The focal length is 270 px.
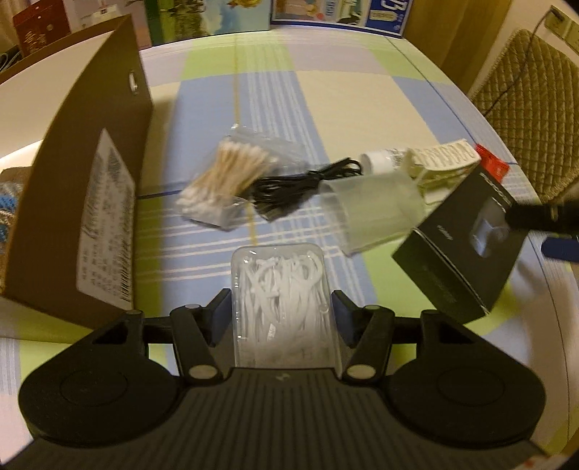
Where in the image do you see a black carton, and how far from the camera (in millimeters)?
[459, 253], 148 millimeters

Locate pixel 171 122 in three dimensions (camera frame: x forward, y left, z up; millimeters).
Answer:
(248, 116, 111)

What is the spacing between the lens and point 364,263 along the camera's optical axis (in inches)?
7.53

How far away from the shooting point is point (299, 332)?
12.7 cm

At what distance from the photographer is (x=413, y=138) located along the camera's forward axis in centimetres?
26.5

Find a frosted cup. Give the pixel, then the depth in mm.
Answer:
(372, 213), 186 mm

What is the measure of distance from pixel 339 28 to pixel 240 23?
19.7cm

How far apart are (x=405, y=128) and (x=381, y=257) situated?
0.171 metres

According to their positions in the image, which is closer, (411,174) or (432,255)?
(432,255)

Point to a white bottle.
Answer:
(380, 158)

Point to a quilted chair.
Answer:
[536, 108]

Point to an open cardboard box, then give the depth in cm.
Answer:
(79, 180), 10.4 cm

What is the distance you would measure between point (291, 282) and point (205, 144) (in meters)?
0.162

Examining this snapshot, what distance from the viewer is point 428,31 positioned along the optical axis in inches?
19.97

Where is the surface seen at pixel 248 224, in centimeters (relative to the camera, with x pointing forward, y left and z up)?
(20.0, 2.6, 0.4)

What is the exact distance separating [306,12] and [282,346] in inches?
20.82

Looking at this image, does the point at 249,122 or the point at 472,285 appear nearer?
the point at 472,285

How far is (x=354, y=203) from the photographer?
183 millimetres

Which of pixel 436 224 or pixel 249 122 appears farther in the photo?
pixel 249 122

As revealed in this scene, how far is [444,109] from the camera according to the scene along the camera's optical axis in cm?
30.7

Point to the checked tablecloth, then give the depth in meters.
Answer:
(325,108), 0.274 meters

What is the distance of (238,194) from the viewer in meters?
0.195

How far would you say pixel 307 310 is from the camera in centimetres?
13.3
